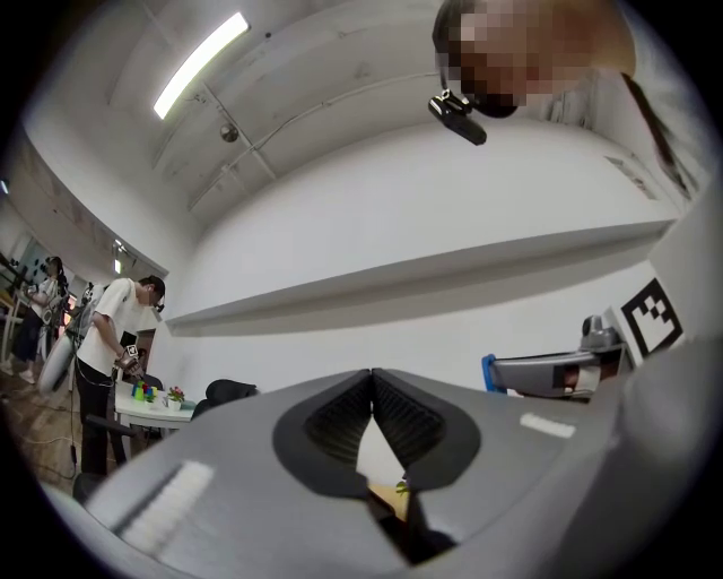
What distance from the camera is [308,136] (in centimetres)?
126.0

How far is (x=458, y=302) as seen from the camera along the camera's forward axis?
0.560 m

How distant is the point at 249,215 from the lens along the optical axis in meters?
1.339

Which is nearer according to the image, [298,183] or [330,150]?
[298,183]

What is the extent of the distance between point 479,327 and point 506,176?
2.330 feet

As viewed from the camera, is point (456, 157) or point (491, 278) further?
point (456, 157)

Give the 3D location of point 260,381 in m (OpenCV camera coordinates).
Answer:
(-0.501, 0.457, 0.686)

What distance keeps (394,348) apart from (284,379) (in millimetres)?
504

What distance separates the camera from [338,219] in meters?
0.775

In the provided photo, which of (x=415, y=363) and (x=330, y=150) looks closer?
(x=415, y=363)

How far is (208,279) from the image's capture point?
1.069 m

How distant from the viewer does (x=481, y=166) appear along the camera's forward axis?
0.650 metres

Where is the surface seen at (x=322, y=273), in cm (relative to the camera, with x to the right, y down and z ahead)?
(-15.9, -5.4, 63.5)

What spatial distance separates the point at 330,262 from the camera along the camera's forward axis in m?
0.649

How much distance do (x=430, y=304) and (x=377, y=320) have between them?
20.5 centimetres

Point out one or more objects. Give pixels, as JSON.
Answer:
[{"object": "person", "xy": [109, 351]}]

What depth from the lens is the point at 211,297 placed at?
91.2cm

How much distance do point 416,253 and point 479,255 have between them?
22.3 cm
